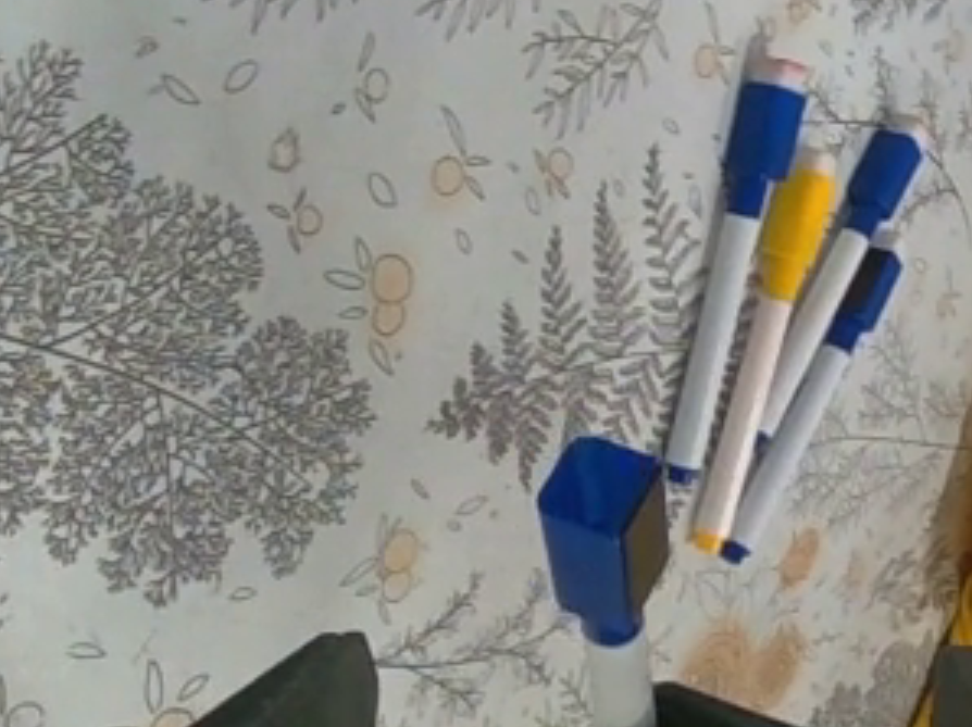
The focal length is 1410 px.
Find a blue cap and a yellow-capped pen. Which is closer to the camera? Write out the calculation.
Blue cap: at (598, 500), depth ≈ 16.9 cm
Yellow-capped pen: at (790, 233), depth ≈ 37.7 cm
Depths: 16.9 < 37.7
Closer: blue cap
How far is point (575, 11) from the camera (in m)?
0.297
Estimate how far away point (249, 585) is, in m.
0.269
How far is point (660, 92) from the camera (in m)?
0.328
